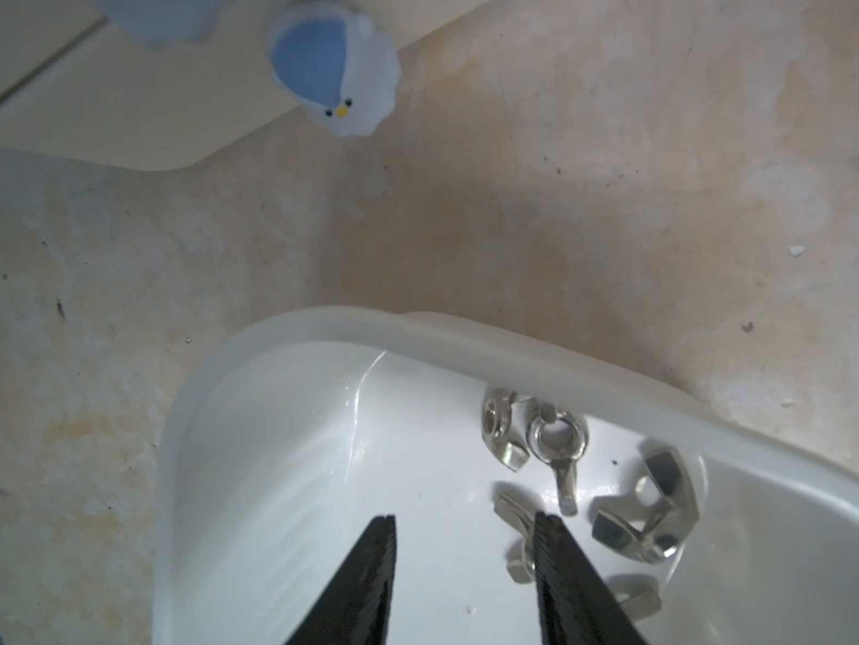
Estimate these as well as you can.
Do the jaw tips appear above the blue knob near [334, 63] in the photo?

no

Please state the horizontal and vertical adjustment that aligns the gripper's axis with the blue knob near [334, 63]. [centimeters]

left 3.2 centimeters; up 10.1 centimeters

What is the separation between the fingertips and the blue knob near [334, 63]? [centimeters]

11.2 centimeters

